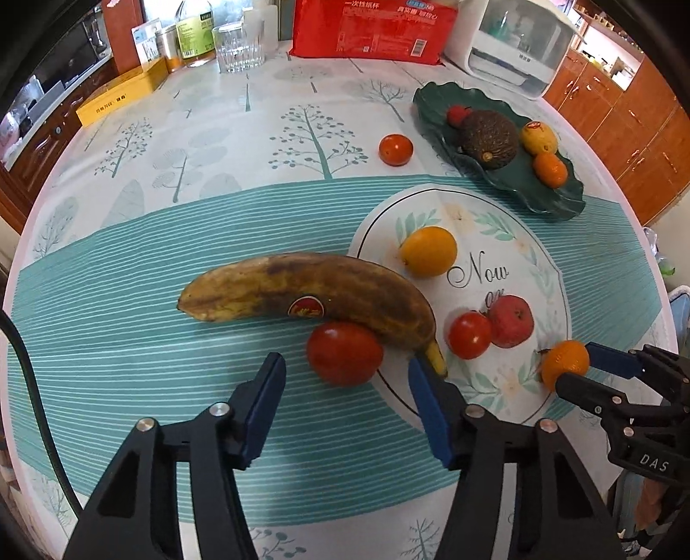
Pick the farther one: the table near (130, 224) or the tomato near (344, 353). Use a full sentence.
Between the table near (130, 224) and the tomato near (344, 353), the object deeper in the scene is the table.

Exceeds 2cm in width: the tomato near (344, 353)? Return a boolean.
True

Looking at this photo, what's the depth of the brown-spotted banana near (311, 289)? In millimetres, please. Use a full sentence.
Measured from the camera, the brown-spotted banana near (311, 289) is 125mm away.

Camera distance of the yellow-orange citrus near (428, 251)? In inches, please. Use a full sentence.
The yellow-orange citrus near (428, 251) sits 5.8in from the camera.

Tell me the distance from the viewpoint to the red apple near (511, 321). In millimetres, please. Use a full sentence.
The camera sees the red apple near (511, 321) at a depth of 135mm.

